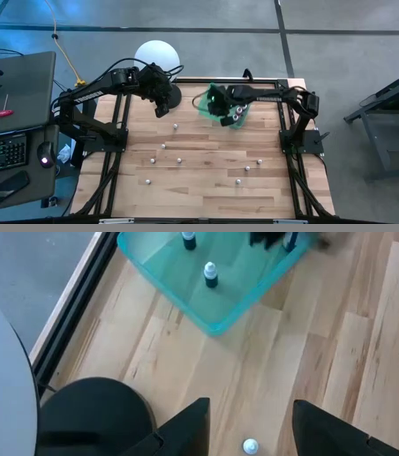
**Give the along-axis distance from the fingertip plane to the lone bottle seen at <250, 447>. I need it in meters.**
around 0.192 metres

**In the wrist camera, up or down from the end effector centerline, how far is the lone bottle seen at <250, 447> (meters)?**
0.155 metres down

